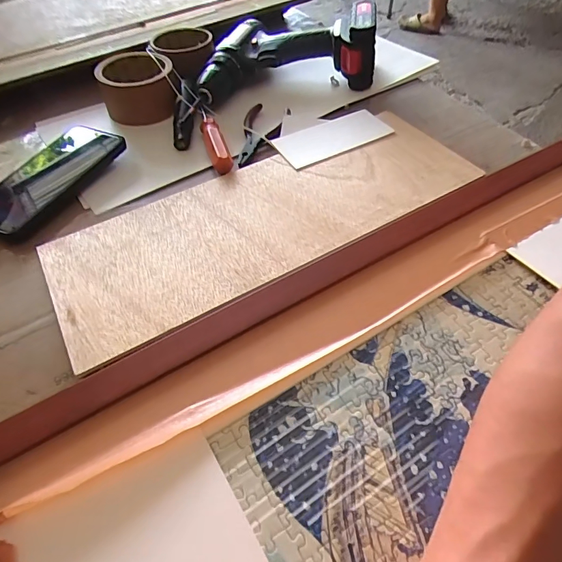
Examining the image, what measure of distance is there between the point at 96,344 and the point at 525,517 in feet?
0.913

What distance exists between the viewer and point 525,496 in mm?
181

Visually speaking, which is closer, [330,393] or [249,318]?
[330,393]

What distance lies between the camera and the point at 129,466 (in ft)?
0.797

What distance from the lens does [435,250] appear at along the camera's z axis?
0.351 meters

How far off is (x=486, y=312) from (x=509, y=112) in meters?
2.092

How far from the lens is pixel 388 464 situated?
0.249 metres

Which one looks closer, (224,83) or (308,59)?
(224,83)

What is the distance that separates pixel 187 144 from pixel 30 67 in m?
0.272

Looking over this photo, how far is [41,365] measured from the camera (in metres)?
0.306

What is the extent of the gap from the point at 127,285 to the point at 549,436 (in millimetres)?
301

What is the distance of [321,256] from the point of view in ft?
1.144

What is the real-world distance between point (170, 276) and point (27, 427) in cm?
14.5

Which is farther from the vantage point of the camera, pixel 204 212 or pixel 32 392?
pixel 204 212

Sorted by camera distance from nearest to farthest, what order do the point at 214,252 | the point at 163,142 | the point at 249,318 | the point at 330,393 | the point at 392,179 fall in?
the point at 330,393, the point at 249,318, the point at 214,252, the point at 392,179, the point at 163,142

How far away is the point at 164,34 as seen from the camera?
22.48 inches

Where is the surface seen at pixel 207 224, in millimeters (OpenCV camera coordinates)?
(-68, -53, 383)

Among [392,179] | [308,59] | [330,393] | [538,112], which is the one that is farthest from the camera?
[538,112]

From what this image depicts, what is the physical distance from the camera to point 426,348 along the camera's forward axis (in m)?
0.298

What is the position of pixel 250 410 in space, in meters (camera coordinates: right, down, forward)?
(-0.020, 0.085, 0.269)

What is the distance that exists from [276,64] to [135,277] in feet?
1.221

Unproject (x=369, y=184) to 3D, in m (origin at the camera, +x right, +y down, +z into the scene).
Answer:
(0.088, -0.096, 0.410)

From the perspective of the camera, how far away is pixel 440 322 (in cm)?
31.3
